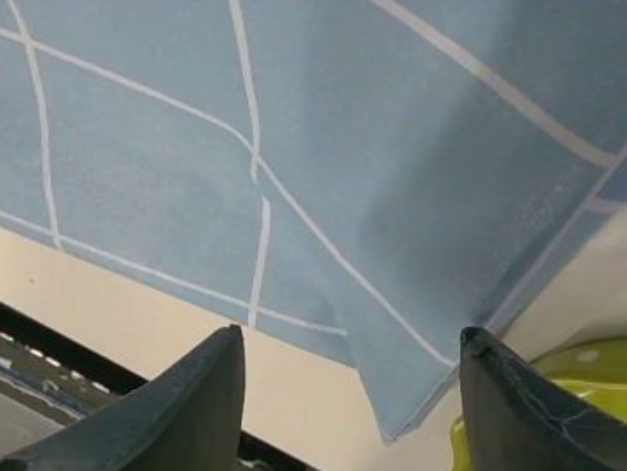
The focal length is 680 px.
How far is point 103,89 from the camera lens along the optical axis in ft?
0.706

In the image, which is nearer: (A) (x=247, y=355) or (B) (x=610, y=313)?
(B) (x=610, y=313)

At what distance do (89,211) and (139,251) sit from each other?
0.023 m

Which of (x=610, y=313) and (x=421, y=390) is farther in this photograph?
(x=421, y=390)

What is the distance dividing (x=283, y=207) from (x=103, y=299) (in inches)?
6.25

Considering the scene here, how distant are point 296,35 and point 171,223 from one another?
0.108 meters

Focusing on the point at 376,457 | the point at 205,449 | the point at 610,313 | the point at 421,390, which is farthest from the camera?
the point at 376,457

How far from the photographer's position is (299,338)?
0.271 metres

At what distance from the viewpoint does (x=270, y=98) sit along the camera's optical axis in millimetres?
182

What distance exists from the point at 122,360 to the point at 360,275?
0.225 metres

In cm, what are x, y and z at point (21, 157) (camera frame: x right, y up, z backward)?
(-10.5, 2.8, -25.2)

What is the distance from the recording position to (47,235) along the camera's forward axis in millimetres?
273

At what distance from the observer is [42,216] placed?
26.7cm

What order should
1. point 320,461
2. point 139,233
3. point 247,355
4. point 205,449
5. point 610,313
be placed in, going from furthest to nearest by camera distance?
1. point 320,461
2. point 247,355
3. point 139,233
4. point 610,313
5. point 205,449

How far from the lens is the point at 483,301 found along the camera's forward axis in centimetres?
18.1

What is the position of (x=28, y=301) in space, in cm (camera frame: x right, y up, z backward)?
(-15.5, -3.6, -38.0)

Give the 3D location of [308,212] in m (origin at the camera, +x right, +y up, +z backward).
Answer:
(-0.001, 0.007, -0.202)

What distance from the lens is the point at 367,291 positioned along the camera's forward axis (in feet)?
0.677

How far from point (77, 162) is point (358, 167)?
0.384ft

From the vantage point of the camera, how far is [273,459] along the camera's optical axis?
16.02 inches

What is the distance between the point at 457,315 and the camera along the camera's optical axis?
189mm

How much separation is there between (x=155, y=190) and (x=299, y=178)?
0.229 feet

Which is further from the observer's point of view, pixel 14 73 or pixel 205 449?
pixel 14 73
